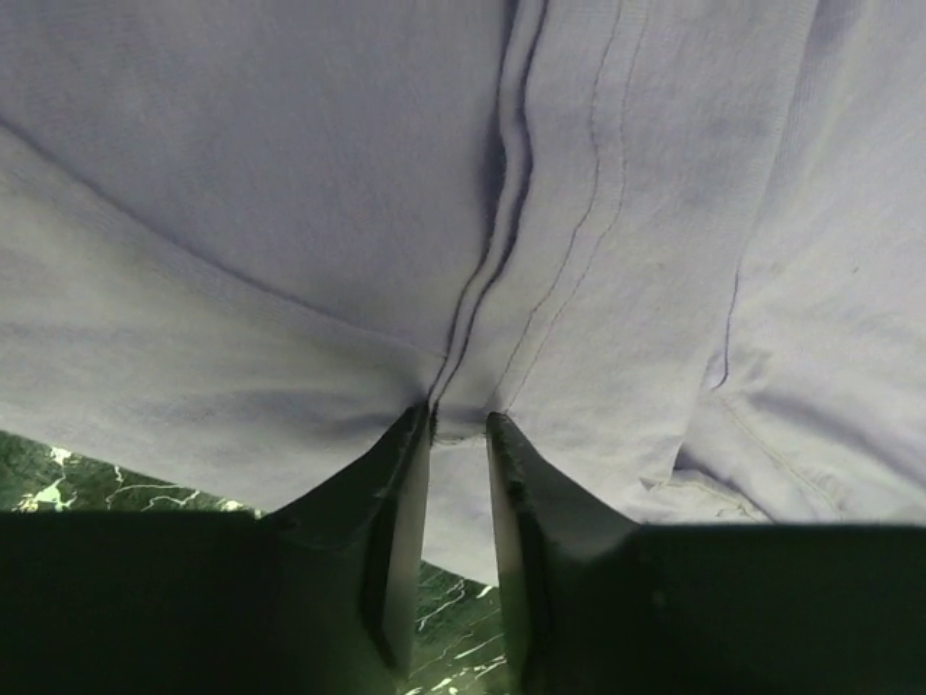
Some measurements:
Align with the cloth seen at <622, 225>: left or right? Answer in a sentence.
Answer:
With respect to the fingers, the cloth seen at <622, 225> is located on the right.
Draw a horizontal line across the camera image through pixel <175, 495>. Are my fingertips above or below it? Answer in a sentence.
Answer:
In the camera image, the fingertips are above pixel <175, 495>.
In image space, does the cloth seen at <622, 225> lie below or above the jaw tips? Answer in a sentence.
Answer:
In the 2D image, the cloth seen at <622, 225> is above the jaw tips.
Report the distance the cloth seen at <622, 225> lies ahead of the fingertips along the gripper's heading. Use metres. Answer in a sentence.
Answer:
Depth-wise, along the approach, the cloth seen at <622, 225> lies in front of the fingers by 0.010 meters.
